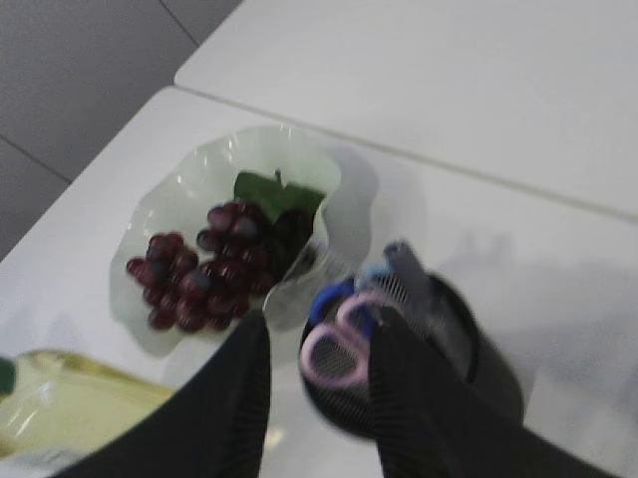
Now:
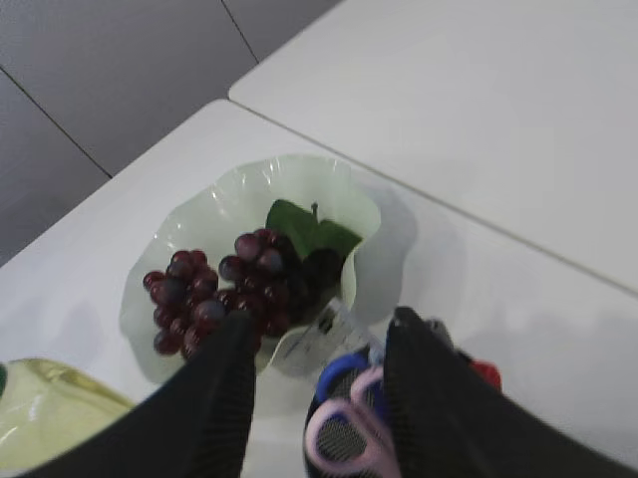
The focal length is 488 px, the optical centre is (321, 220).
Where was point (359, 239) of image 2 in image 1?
[323, 196]
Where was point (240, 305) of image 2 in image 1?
[223, 272]
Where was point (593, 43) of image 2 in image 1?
out of view
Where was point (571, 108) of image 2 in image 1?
[501, 44]
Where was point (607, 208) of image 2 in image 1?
[542, 131]
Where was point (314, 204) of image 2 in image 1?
[277, 171]
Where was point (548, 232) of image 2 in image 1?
[493, 161]
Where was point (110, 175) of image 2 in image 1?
[69, 180]
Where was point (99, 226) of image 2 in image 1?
[68, 230]
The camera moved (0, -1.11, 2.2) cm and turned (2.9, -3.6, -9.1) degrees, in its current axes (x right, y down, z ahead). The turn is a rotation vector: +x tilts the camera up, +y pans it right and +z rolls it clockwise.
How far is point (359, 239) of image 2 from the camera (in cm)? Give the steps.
Match in image 1: (323, 196)
Lens distortion: small
Without the rotation = (323, 196) rotated by (-2.9, 3.6, 9.1) degrees = (355, 224)
Parallax in y = 224 - 239 = -15 px
Pixels from centre = 224 - 220 = 4 px
Depth = (focal length * move down - pixels from centre * move ahead) / parallax = (488 * (-1.11) - 4 * 2.2) / (-15) = (-541.68 - 8.8) / (-15) = -550.48 / (-15) = 36.7 cm
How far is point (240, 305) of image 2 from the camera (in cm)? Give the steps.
Match in image 1: (223, 272)
Lens distortion: small
Without the rotation = (223, 272) rotated by (-2.9, 3.6, 9.1) degrees = (245, 283)
Parallax in y = 283 - 305 = -22 px
Pixels from centre = 283 - 220 = 63 px
Depth = (focal length * move down - pixels from centre * move ahead) / parallax = (488 * (-1.11) - 63 * 2.2) / (-22) = (-541.68 - 138.6) / (-22) = -680.28 / (-22) = 30.9 cm
